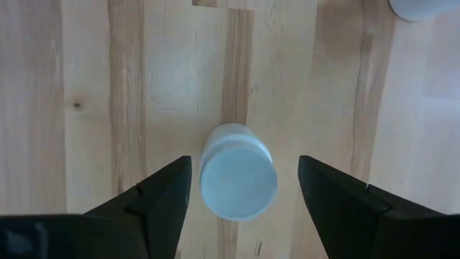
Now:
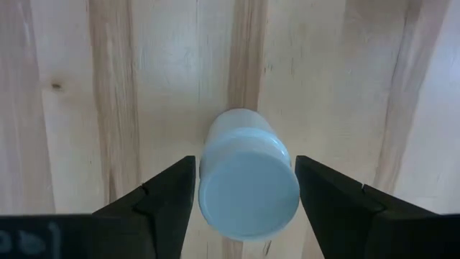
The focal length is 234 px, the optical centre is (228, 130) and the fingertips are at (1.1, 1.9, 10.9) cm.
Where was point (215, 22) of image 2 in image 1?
[210, 53]
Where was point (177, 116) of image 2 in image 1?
[179, 130]
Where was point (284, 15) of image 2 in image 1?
[266, 48]
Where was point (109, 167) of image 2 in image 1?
[118, 174]
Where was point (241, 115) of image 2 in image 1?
[232, 127]
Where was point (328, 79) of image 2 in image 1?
[303, 98]
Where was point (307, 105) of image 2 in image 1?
[287, 119]
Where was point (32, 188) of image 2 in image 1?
[48, 191]
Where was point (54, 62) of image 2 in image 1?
[77, 85]
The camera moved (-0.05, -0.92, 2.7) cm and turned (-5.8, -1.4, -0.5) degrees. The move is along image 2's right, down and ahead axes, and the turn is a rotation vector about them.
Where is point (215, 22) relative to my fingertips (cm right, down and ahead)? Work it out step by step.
Match in image 1: (210, 53)
Lens distortion: small
Corrected for the turn = (210, 53) rotated by (5.8, 1.4, 0.5) degrees = (216, 26)
Disparity in y = 26 - 22 = 4 px, too small to triangulate
Depth by eye ~ 13.2 cm
Right of the camera = (x - centre x) * depth / focal length = (215 - 228) * 13.2 / 234 = -0.7 cm
Down from the camera = (y - centre y) * depth / focal length = (22 - 130) * 13.2 / 234 = -6.1 cm
Offset = (right, down, depth) - fingertips = (-0.7, -6.1, 13.2) - (1.1, 1.9, 10.9) = (-1.8, -8.0, 2.3) cm
Would the fingertips close on that exact spot? no
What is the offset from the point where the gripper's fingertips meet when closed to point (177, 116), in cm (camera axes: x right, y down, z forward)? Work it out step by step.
Match in image 1: (179, 130)
Lens distortion: small
Corrected for the turn = (179, 130) rotated by (5.8, 1.4, 0.5) degrees = (185, 106)
Disparity in y = 106 - 116 = -10 px
Pixels from centre = 106 - 130 = -24 px
Depth = (focal length * move down - pixels from centre * move ahead) / disparity = (234 * (-0.92) - (-24) * 2.7) / (-10) = (-215.28 - (-64.8)) / (-10) = -150.48 / (-10) = 15.0 cm
Right of the camera = (x - centre x) * depth / focal length = (177 - 228) * 15.0 / 234 = -3.3 cm
Down from the camera = (y - centre y) * depth / focal length = (116 - 130) * 15.0 / 234 = -0.9 cm
Offset = (right, down, depth) - fingertips = (-3.3, -0.9, 15.0) - (1.1, 1.9, 10.9) = (-4.4, -2.8, 4.1) cm
Would the fingertips close on that exact spot? no
